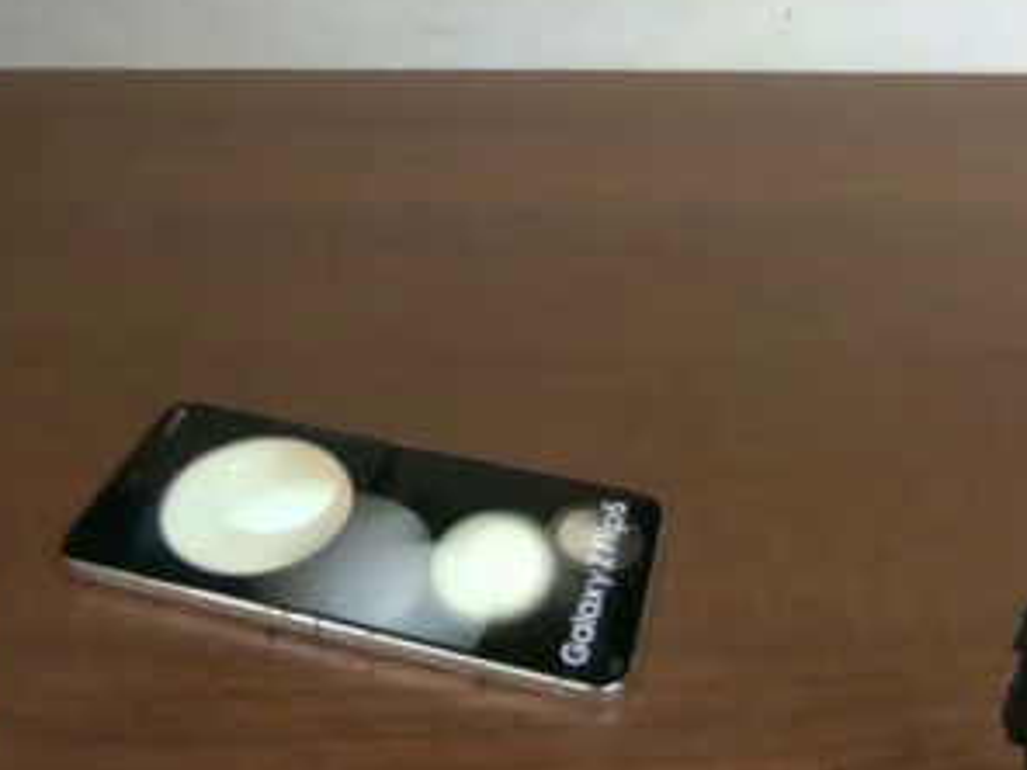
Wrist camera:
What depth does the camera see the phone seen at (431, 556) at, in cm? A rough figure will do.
It's roughly 32 centimeters from the lens.
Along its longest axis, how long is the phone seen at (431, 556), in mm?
My estimate is 163 millimeters.
